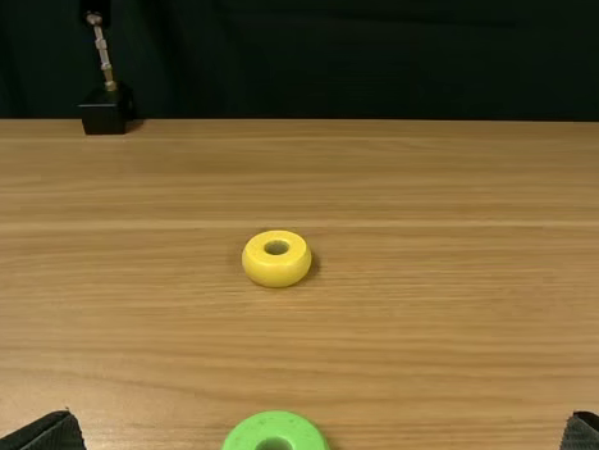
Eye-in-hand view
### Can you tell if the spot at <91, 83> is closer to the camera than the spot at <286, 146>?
Nope

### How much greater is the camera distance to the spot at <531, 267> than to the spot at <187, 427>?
The spot at <531, 267> is 10.9 cm farther back.

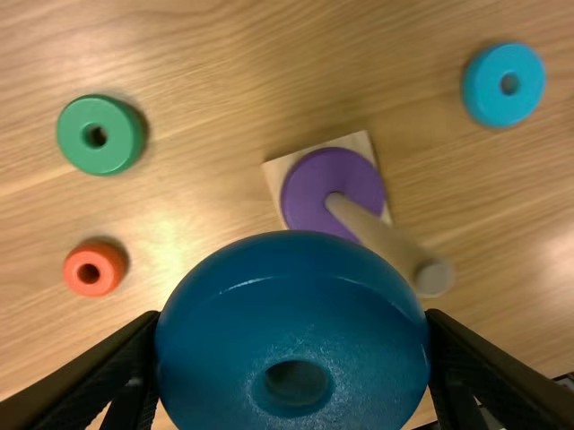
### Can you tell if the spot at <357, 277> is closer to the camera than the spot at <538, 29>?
Yep

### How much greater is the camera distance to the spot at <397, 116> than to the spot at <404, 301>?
The spot at <397, 116> is 20.5 cm farther back.

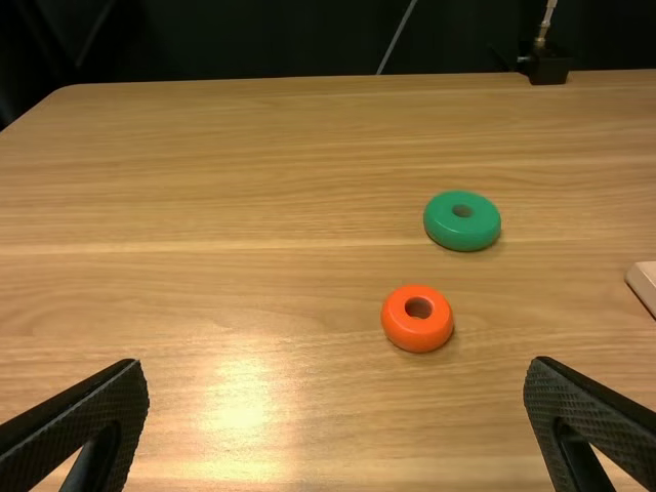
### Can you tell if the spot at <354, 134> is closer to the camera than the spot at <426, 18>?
Yep

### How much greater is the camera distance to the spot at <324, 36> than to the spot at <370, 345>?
The spot at <324, 36> is 36.3 cm farther back.

